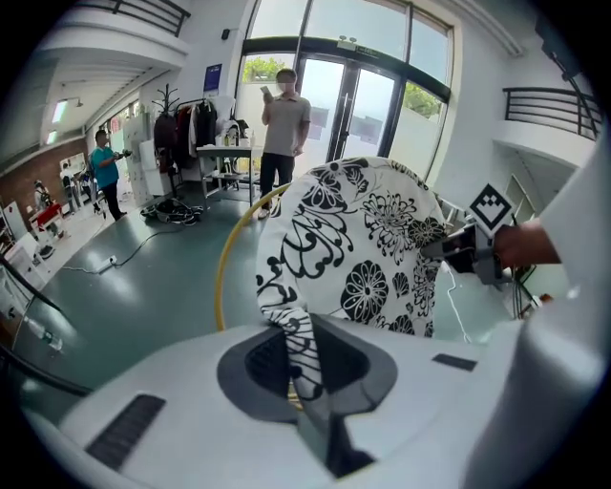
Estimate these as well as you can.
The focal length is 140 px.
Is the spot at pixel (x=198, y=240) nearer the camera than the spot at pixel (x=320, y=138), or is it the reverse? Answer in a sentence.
When the spot at pixel (x=198, y=240) and the spot at pixel (x=320, y=138) are compared by distance to the camera, the closer is the spot at pixel (x=198, y=240).
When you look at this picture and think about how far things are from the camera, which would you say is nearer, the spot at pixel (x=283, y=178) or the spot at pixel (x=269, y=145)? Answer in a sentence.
Comparing the spot at pixel (x=283, y=178) with the spot at pixel (x=269, y=145), the nearer to the camera is the spot at pixel (x=269, y=145).
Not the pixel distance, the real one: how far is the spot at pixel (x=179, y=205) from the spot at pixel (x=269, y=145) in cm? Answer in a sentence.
The straight-line distance between the spot at pixel (x=179, y=205) and the spot at pixel (x=269, y=145) is 127 centimetres.
